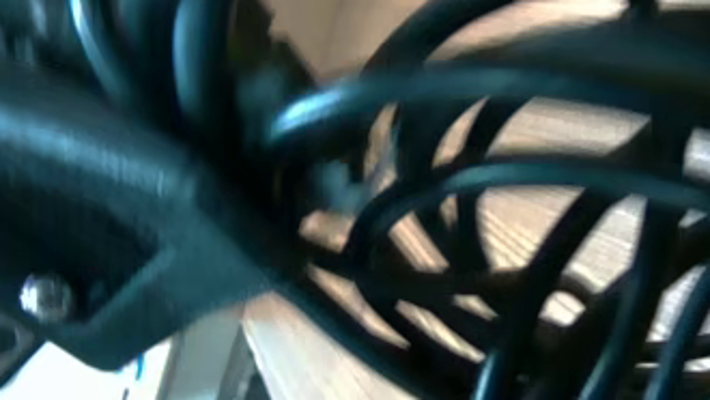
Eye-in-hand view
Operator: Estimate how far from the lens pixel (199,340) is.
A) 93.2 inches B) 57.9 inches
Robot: A) 93.2 inches
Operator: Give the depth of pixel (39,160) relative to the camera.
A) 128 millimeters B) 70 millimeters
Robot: B) 70 millimeters
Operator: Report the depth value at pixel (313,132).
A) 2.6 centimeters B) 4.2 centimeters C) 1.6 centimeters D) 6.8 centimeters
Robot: D) 6.8 centimeters
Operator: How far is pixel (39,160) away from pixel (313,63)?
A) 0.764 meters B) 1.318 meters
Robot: A) 0.764 meters
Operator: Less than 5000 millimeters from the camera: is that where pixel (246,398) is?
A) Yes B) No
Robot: A) Yes
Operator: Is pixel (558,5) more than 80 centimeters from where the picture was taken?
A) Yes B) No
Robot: B) No
